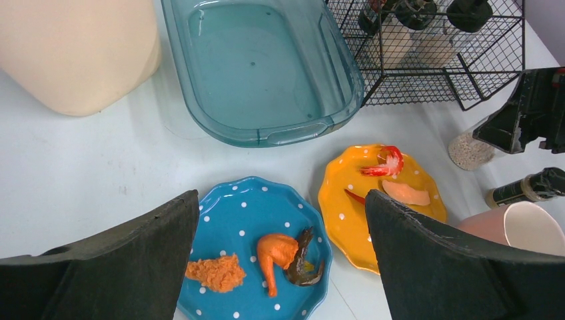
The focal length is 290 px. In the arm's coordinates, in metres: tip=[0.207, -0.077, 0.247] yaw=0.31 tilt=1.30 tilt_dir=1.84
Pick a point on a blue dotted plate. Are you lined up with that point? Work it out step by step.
Blue dotted plate: pixel (252, 207)
Spot straight below the gripper: (251, 252)
Error right in the picture ≈ -0.003 m
Error up in the picture ≈ 0.058 m
Picture right, in the arm's axes = (cos(yaw), sin(yaw)) = (cos(0.31), sin(0.31)) = (0.952, 0.305)
Picture up, in the arm's axes = (-sin(yaw), cos(yaw)) = (-0.305, 0.952)
Move = error right · picture right + error up · picture up = -0.003 · (0.952, 0.305) + 0.058 · (-0.305, 0.952) = (-0.021, 0.054) m
New position = tip + move = (0.207, -0.077) + (-0.021, 0.054) = (0.186, -0.023) m
Distance to move = √((-0.021)² + 0.054²) = 0.058 m
Lined up (within 0.02 m)? 0.058 ≥ 0.02, so no
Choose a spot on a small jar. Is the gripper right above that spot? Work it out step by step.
Small jar: pixel (472, 153)
Spot straight below the gripper: (251, 252)
Error right in the picture ≈ 0.347 m
Error up in the picture ≈ 0.158 m
Picture right, in the arm's axes = (cos(yaw), sin(yaw)) = (cos(0.31), sin(0.31)) = (0.952, 0.305)
Picture up, in the arm's axes = (-sin(yaw), cos(yaw)) = (-0.305, 0.952)
Move = error right · picture right + error up · picture up = 0.347 · (0.952, 0.305) + 0.158 · (-0.305, 0.952) = (0.282, 0.256) m
New position = tip + move = (0.207, -0.077) + (0.282, 0.256) = (0.489, 0.179) m
Distance to move = √(0.282² + 0.256²) = 0.381 m
Lined up (within 0.02 m)? 0.381 ≥ 0.02, so no
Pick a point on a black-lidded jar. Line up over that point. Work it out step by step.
Black-lidded jar: pixel (540, 187)
Spot straight below the gripper: (251, 252)
Error right in the picture ≈ 0.389 m
Error up in the picture ≈ 0.084 m
Picture right, in the arm's axes = (cos(yaw), sin(yaw)) = (cos(0.31), sin(0.31)) = (0.952, 0.305)
Picture up, in the arm's axes = (-sin(yaw), cos(yaw)) = (-0.305, 0.952)
Move = error right · picture right + error up · picture up = 0.389 · (0.952, 0.305) + 0.084 · (-0.305, 0.952) = (0.345, 0.199) m
New position = tip + move = (0.207, -0.077) + (0.345, 0.199) = (0.552, 0.122) m
Distance to move = √(0.345² + 0.199²) = 0.398 m
Lined up already (within 0.02 m)? 0.398 ≥ 0.02, so no
